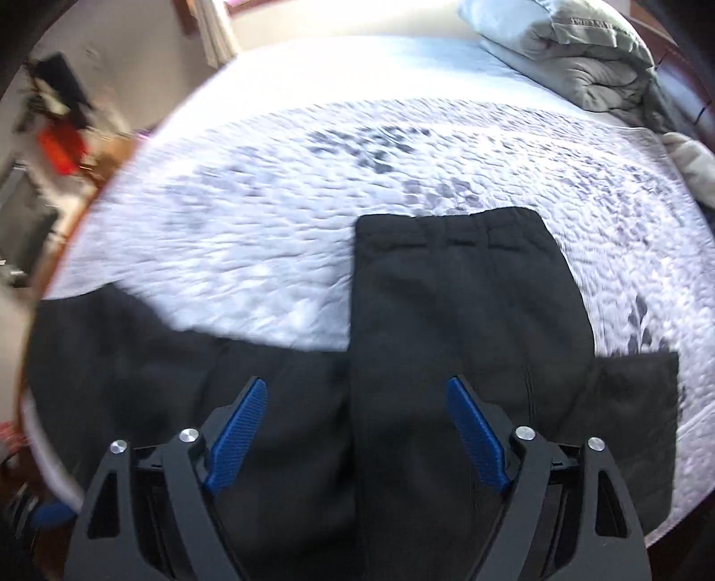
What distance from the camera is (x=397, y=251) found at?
0.218 meters

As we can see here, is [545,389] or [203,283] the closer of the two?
[545,389]

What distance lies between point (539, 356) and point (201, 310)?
28.0cm

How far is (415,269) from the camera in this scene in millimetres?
207

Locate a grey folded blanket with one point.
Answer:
[581,58]

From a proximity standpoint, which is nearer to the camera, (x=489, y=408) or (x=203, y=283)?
(x=489, y=408)

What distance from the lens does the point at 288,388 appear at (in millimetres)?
174

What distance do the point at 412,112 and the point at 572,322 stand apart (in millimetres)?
408

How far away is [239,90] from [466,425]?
3.033ft

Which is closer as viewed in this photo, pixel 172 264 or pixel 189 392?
pixel 189 392

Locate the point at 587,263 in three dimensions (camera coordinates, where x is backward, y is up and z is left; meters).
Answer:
(-0.200, 0.040, -0.232)

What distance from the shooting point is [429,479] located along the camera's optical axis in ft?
0.425

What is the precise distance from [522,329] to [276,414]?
0.180 m

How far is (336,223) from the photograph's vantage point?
0.253 m

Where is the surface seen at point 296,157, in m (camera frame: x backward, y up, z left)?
(-0.327, 0.197, 0.083)

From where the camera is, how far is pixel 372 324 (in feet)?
0.619

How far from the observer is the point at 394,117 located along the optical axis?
1.216 feet

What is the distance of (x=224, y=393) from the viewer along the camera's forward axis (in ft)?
0.564
